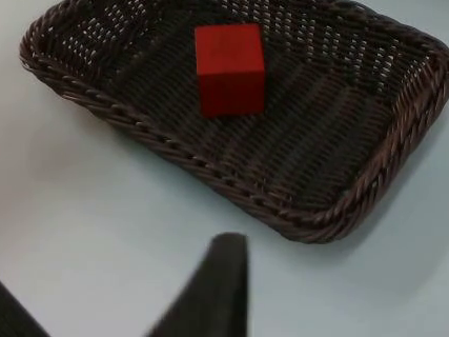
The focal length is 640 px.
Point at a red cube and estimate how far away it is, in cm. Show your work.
Position in the image: (229, 53)
Endpoints: (227, 25), (234, 114)
Span in the image = sqrt((234 - 227)**2 + (114 - 25)**2) = 89 px
Physical span ~ 6.8 cm
Distance from the camera = focal length * physical span / span in the image = 640 * 6.8 / 89 = 48.9 cm
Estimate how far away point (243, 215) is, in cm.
44.5
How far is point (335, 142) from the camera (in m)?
0.474
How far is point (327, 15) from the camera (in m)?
0.503
